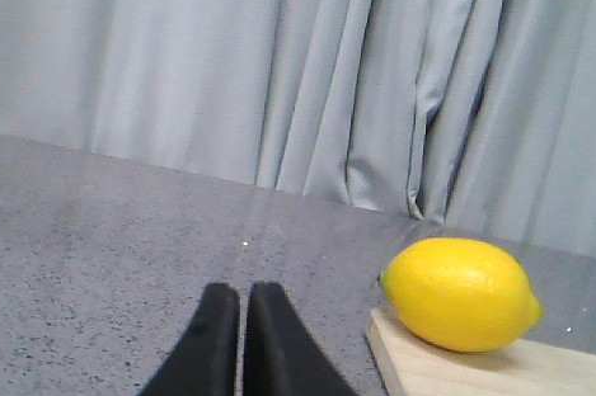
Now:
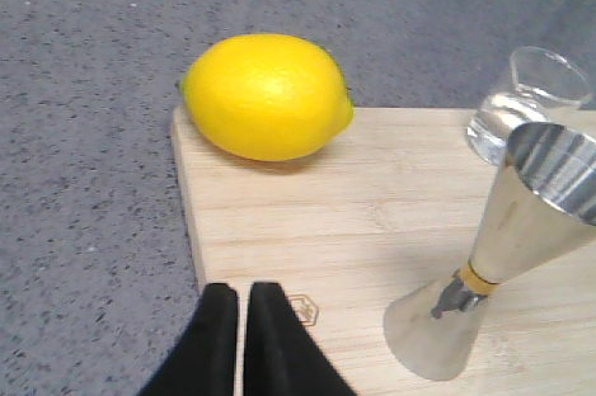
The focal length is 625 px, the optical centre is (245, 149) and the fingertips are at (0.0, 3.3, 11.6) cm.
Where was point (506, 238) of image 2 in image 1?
out of view
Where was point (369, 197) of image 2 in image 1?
out of view
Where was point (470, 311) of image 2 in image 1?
out of view
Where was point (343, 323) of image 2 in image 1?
out of view
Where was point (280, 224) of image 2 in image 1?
out of view
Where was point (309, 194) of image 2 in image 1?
[505, 387]
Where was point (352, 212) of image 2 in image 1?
out of view
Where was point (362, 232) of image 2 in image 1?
out of view
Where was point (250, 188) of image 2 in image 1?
[449, 370]
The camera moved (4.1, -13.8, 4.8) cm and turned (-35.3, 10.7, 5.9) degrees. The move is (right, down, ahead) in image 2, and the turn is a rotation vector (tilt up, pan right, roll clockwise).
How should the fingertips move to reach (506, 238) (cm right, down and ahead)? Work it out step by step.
Same point in image 1: out of view, so can't triangulate
Depth ≈ 21.8 cm
Right of the camera = (x - centre x) * depth / focal length = (506 - 245) * 21.8 / 625 = 9.1 cm
Down from the camera = (y - centre y) * depth / focal length = (238 - 149) * 21.8 / 625 = 3.1 cm
From the fingertips = (right, down, depth) - fingertips = (9.1, 3.1, 21.8) - (0.0, 3.3, 11.6) = (9.1, -0.2, 10.2) cm
If I closed now, would that point be between the fingertips? no
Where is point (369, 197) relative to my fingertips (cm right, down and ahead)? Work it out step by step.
Same point in image 1: out of view, so can't triangulate
Depth ≈ 34.2 cm
Right of the camera = (x - centre x) * depth / focal length = (369 - 245) * 34.2 / 625 = 6.8 cm
Down from the camera = (y - centre y) * depth / focal length = (197 - 149) * 34.2 / 625 = 2.6 cm
From the fingertips = (right, down, depth) - fingertips = (6.8, 2.6, 34.2) - (0.0, 3.3, 11.6) = (6.8, -0.7, 22.6) cm
If I closed now, would that point be between the fingertips? no
